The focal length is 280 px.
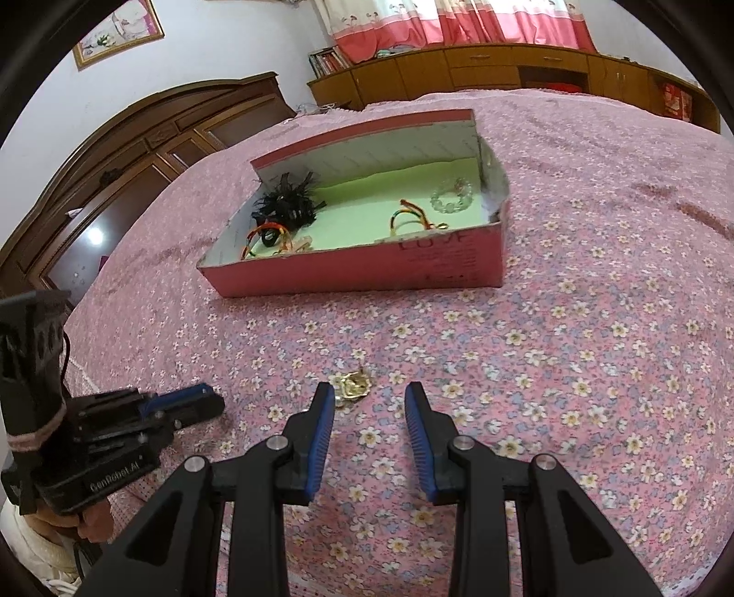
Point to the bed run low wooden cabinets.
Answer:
(504, 69)

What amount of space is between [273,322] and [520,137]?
15.74 inches

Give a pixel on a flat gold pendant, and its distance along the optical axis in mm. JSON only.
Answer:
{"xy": [352, 385], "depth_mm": 163}

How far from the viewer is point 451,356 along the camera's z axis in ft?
0.503

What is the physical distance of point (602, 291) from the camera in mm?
133

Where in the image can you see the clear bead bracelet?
(452, 195)

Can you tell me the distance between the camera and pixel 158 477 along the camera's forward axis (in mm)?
162

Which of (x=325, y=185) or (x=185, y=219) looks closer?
(x=325, y=185)

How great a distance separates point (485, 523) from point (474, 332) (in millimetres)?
123

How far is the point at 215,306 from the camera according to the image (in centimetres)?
27.6

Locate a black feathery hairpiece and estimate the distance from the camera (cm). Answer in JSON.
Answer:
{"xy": [288, 201], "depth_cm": 29.1}

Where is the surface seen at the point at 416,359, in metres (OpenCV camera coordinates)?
(0.028, 0.023, 0.160)

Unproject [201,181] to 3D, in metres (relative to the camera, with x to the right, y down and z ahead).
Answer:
(-0.488, -0.404, 0.649)

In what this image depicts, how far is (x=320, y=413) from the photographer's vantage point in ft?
0.319

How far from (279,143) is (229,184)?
234 mm

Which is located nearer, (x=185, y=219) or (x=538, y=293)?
(x=538, y=293)

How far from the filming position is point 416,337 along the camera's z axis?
0.170m

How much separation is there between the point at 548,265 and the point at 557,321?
0.157ft

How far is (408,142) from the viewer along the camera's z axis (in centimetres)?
24.9

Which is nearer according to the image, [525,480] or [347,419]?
[525,480]

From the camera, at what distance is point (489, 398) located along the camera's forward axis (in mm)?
129
